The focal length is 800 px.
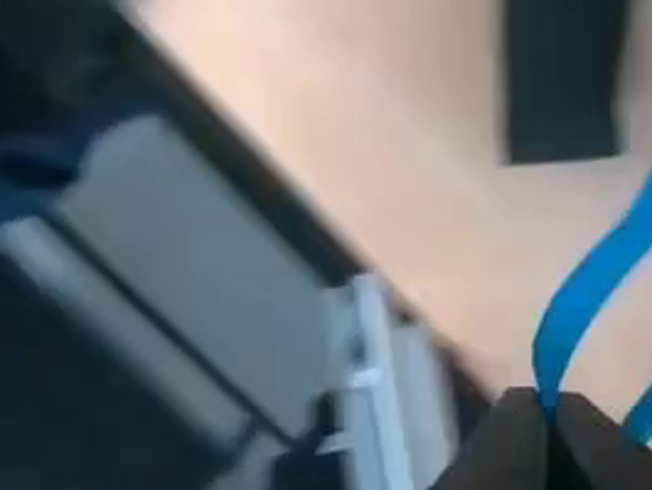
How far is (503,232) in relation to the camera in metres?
0.16

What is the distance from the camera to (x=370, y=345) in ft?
0.66

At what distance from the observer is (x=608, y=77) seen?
115mm

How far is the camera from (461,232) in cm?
17.0

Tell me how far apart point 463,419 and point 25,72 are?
137mm

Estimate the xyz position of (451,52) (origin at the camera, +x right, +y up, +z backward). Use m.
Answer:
(0.023, 0.035, -0.144)

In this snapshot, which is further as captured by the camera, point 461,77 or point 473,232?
point 473,232

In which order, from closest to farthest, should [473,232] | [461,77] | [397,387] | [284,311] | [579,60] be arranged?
[579,60] → [461,77] → [473,232] → [397,387] → [284,311]

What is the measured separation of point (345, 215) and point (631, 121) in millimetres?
73

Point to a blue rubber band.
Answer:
(616, 254)

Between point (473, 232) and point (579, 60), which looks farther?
point (473, 232)

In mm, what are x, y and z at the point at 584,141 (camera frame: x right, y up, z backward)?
(41, 16, -121)

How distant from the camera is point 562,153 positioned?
123mm

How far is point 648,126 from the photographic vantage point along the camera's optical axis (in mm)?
131

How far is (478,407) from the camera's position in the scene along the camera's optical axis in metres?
0.21

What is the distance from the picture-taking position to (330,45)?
0.16m

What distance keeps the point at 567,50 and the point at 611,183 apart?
3.9 centimetres
